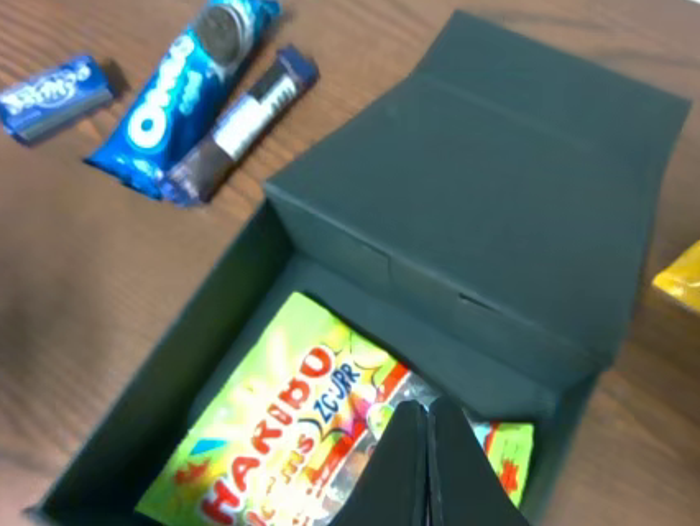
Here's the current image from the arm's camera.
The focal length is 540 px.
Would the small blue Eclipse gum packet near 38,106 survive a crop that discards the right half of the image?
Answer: yes
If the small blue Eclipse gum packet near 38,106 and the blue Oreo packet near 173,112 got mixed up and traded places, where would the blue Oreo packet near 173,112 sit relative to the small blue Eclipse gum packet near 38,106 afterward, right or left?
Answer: left
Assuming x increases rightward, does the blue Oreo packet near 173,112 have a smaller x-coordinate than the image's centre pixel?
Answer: yes
